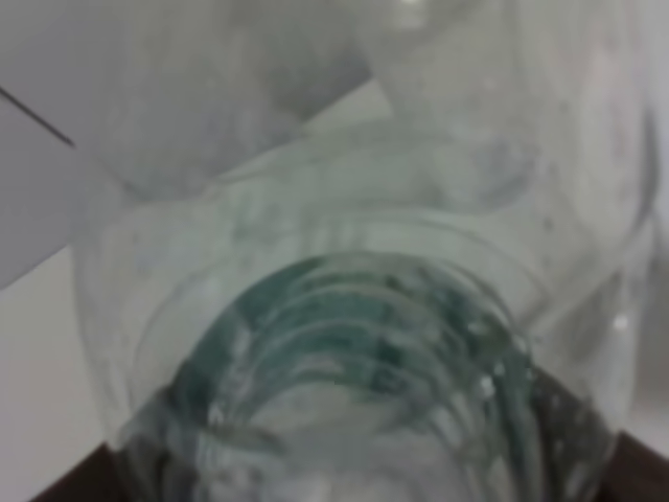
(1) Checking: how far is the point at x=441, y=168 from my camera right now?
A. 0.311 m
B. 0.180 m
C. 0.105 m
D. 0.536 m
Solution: A
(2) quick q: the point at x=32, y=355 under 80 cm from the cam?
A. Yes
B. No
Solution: A
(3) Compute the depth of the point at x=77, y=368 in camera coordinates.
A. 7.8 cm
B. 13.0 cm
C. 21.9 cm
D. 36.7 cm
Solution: D
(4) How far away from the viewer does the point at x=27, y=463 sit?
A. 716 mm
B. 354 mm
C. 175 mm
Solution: B
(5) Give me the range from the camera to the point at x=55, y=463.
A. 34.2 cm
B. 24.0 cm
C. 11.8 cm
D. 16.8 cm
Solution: A
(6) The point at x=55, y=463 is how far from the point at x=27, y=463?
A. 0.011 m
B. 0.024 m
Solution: B
